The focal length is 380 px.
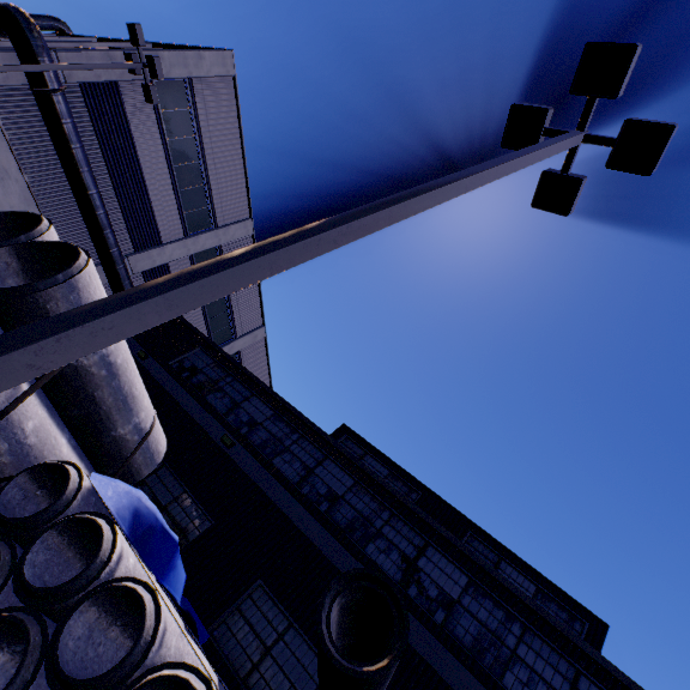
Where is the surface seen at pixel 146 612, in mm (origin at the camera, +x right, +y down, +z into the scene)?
(-2061, 2782, 3947)

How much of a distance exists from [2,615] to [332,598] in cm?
344

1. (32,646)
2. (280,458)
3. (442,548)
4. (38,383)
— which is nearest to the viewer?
(32,646)

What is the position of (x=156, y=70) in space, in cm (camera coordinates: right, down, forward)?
(-677, -983, 1370)

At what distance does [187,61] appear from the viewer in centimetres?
1685

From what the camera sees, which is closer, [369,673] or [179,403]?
[369,673]

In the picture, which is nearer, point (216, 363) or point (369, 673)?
point (369, 673)

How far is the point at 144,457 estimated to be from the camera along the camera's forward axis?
30.6 ft

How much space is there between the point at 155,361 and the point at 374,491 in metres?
10.1

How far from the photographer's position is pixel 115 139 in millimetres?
16357

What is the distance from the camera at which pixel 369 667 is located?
162 inches

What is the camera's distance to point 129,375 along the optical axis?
834 centimetres

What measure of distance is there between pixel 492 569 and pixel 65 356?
1090cm

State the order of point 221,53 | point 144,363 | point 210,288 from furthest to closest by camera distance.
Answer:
point 221,53 → point 144,363 → point 210,288

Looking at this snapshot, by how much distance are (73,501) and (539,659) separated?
9.97 m

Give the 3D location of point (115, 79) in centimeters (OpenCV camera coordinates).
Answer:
(-919, -1061, 1529)

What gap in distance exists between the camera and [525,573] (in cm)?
1261

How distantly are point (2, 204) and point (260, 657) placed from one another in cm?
1780

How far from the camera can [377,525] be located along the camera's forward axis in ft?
35.2

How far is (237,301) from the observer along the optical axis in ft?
83.4

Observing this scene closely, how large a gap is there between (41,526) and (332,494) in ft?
25.7

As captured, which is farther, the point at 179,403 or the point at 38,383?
the point at 179,403

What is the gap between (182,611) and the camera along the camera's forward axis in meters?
7.09
